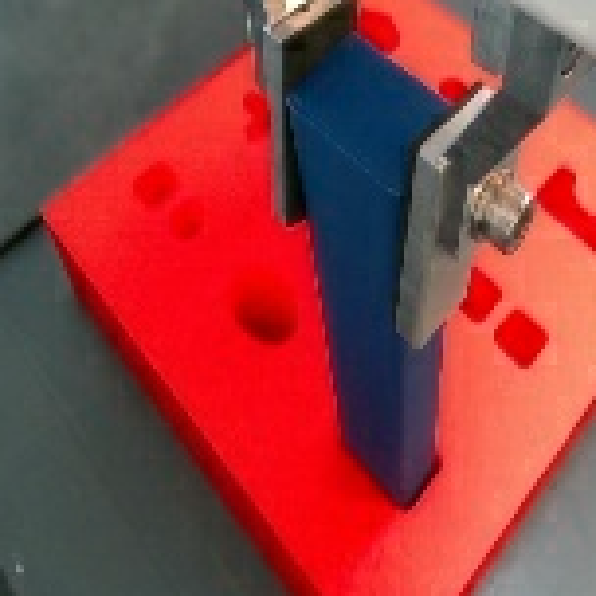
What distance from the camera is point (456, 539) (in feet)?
0.725

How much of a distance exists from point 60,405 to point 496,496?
0.709 feet

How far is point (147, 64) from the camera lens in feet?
1.318

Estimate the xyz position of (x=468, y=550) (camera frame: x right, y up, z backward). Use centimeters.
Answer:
(6.3, -7.0, -21.9)

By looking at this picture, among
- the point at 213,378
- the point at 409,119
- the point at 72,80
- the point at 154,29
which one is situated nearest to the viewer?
the point at 409,119

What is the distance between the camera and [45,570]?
0.275 metres

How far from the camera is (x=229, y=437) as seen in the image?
24.6cm

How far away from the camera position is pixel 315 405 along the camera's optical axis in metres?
0.250

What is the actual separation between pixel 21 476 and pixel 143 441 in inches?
2.33

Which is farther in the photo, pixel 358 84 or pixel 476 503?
pixel 476 503

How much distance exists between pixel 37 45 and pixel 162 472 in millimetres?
206

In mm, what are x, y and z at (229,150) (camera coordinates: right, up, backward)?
(-34, 55, -320)

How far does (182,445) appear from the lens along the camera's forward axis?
296 millimetres

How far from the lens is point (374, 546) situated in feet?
0.726

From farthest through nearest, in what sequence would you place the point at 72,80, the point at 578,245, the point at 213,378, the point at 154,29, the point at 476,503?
the point at 154,29
the point at 72,80
the point at 578,245
the point at 213,378
the point at 476,503

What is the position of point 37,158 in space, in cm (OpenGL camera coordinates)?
(-15.2, 6.0, -37.1)

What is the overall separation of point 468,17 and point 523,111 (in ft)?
1.199

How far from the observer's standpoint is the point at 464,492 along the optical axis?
0.230 meters

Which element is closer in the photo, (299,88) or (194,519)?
(299,88)

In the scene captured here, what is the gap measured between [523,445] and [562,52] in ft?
0.534

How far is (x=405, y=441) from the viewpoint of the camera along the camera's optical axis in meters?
0.190

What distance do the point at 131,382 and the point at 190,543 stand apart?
0.249 ft

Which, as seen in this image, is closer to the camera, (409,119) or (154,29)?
(409,119)
